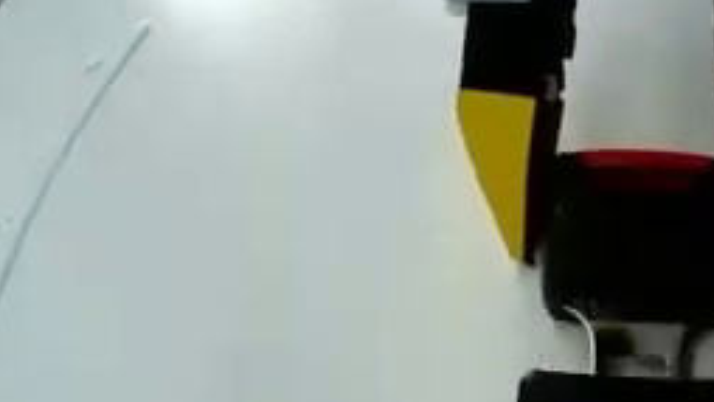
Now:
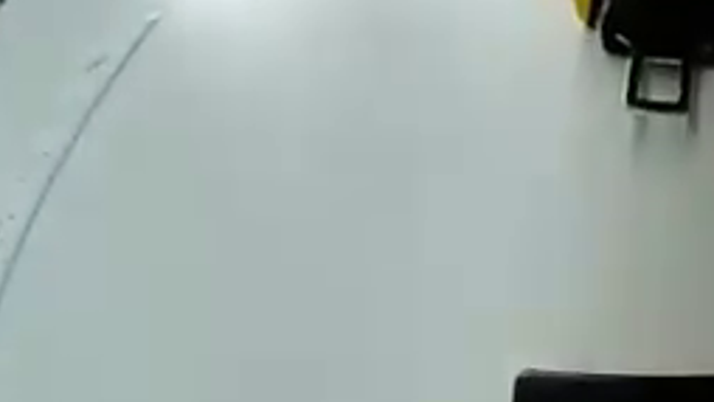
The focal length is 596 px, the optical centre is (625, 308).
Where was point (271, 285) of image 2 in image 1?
[280, 247]
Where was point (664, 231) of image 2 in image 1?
hidden
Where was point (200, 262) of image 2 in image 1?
[203, 228]
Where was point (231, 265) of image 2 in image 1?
[237, 229]
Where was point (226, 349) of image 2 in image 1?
[230, 316]
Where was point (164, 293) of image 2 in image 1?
[163, 261]
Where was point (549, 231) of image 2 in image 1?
hidden
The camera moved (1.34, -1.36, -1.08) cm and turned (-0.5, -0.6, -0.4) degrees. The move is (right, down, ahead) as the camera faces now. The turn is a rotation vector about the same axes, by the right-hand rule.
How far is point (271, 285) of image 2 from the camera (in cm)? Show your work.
In image 1: (280, 247)
Lens distortion: too large to triangulate
Estimated depth ≈ 17.7 cm
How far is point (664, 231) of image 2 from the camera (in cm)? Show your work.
In image 1: hidden, so can't triangulate
Estimated depth ≈ 18.7 cm
